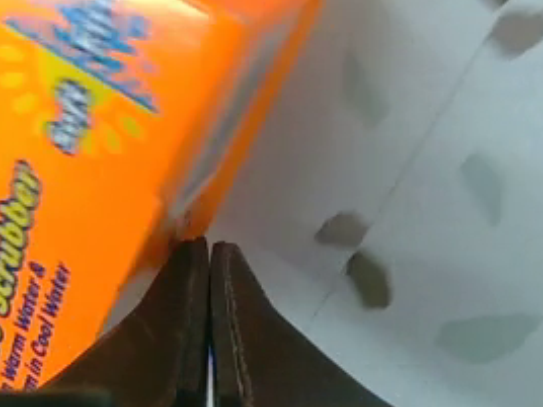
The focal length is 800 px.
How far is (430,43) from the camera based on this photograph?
0.14m

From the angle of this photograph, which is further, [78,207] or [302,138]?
[302,138]

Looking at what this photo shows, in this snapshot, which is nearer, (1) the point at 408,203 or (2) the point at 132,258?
(2) the point at 132,258

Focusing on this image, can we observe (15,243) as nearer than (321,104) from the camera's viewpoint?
Yes

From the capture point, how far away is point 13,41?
9.8 cm

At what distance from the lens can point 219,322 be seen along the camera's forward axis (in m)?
0.10

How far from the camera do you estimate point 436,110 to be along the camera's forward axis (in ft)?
0.48

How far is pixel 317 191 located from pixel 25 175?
6.8 cm

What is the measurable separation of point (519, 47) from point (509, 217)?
3.3cm

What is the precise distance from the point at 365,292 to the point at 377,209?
0.02 metres

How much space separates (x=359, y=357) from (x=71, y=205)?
3.53 inches

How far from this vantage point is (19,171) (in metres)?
0.10

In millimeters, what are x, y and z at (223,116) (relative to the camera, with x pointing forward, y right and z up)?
(104, -6, 11)

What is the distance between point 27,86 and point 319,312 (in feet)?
0.30

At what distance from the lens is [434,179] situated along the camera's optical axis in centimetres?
15.2

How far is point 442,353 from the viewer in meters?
0.17

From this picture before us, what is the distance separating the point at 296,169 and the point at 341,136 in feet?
0.04

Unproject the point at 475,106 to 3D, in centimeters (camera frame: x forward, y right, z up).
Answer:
(14.4, 3.6, 1.7)

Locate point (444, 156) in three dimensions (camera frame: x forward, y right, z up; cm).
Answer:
(15.0, 3.2, 0.9)

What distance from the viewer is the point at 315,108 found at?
5.92 inches

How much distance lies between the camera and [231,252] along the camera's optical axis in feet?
0.45
